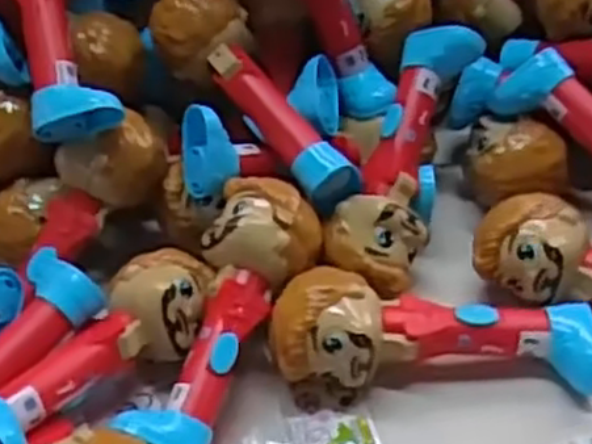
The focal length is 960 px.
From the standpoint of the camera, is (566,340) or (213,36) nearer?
(566,340)

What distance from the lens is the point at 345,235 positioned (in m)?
0.399

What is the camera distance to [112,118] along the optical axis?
0.401m

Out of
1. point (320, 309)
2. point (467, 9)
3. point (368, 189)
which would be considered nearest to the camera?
point (320, 309)

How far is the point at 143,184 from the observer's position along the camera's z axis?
417 mm

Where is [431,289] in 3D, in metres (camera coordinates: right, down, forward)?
(0.060, 0.030, 0.429)

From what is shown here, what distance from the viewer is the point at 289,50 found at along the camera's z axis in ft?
1.508

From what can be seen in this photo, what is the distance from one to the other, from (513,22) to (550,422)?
20.4 centimetres

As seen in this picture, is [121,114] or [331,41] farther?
[331,41]

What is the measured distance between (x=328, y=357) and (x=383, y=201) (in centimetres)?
7.3

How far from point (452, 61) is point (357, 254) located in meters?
0.100

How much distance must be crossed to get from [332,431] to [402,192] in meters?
0.106

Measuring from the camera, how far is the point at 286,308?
375 millimetres

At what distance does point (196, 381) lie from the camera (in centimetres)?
35.9

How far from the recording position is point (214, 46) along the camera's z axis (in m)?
0.424

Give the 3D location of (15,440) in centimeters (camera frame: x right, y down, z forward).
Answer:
(-9.3, 7.3, 31.6)

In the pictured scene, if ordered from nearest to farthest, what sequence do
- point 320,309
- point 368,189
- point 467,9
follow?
point 320,309 < point 368,189 < point 467,9

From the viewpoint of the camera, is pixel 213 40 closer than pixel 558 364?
No

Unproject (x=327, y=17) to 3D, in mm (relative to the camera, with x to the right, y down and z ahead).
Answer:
(15, -94, 443)

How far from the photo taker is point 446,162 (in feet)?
1.588

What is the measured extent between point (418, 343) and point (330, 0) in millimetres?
166

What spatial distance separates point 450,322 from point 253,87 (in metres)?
0.132

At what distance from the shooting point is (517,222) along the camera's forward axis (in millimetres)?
393
